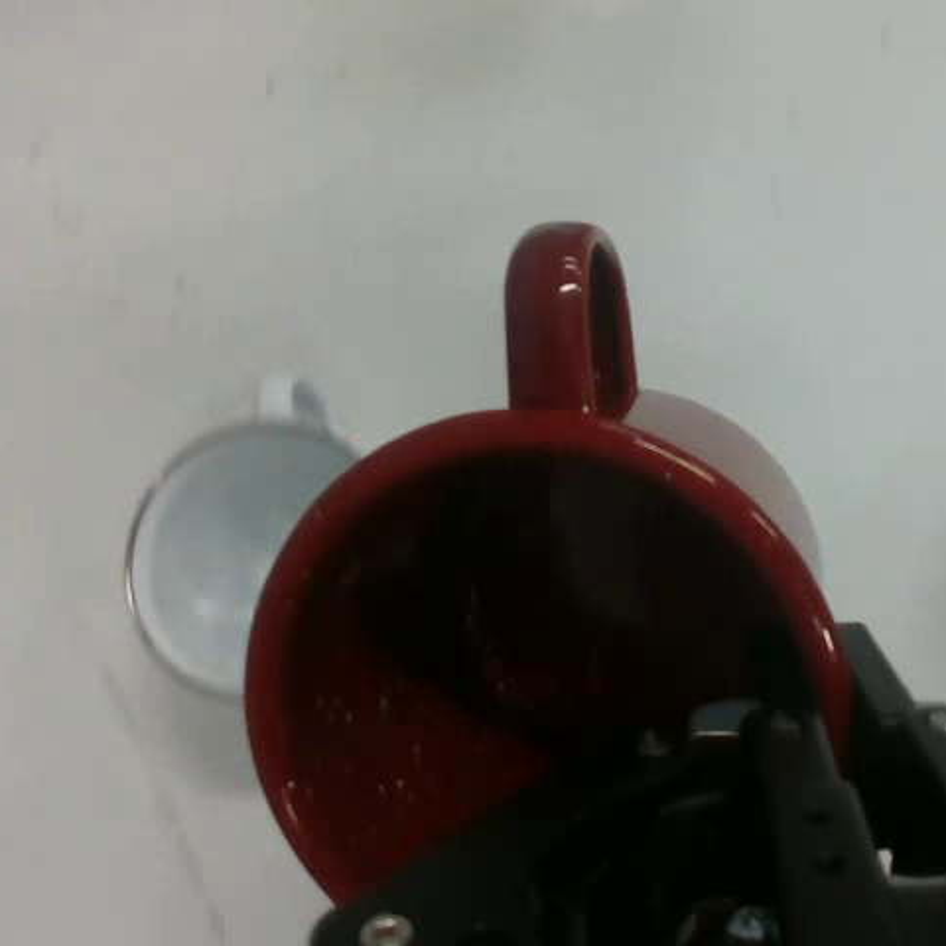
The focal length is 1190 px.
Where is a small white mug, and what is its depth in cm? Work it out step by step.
Position in the image: (209, 554)
Opposite edges: (162, 660), (300, 375)
Size in the image = sqrt((300 - 162)^2 + (660 - 375)^2) = 317 px
Actual size: about 11.1 cm
Depth = focal length * actual size / size in the image = 1190 * 11.1 / 317 = 41.7 cm
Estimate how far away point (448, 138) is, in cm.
45.9
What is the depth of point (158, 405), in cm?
45.3
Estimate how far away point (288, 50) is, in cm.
47.7
